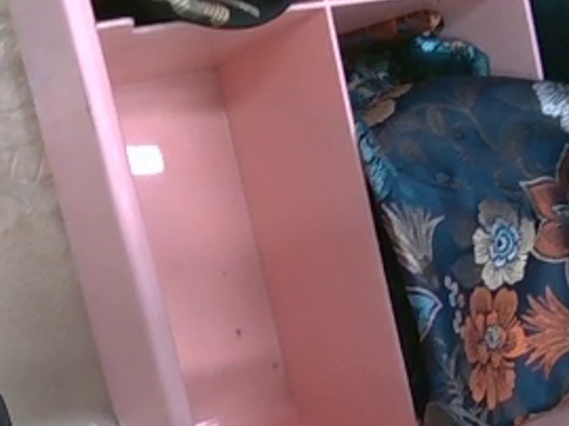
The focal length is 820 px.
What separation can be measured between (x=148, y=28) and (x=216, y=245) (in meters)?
0.086

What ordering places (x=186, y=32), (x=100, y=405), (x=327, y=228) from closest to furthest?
(x=186, y=32)
(x=327, y=228)
(x=100, y=405)

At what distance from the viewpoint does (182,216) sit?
0.784ft

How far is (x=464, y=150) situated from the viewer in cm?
19.9

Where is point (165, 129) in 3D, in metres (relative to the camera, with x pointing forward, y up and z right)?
(0.238, 0.024, -0.034)

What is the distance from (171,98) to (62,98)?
0.224ft

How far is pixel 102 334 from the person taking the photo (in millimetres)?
210

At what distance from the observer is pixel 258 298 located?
24.7 centimetres

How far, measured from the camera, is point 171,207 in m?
0.238

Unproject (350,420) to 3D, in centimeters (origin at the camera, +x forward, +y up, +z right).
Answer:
(21.8, -5.6, 1.8)

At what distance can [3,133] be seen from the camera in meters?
0.220

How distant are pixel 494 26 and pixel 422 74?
0.023 meters

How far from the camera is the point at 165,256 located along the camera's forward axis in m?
0.236

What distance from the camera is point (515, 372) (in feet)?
0.653

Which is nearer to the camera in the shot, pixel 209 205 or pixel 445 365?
pixel 445 365

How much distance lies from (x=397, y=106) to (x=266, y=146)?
0.129ft

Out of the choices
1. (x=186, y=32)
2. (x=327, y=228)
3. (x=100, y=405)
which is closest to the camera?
(x=186, y=32)

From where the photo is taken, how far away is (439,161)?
19.6cm

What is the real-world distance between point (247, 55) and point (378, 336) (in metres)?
0.084

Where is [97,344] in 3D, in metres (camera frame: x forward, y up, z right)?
(0.223, -0.036, -0.052)

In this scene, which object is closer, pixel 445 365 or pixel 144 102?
pixel 445 365

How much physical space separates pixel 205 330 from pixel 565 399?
10.1cm

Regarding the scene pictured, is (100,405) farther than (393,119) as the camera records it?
Yes
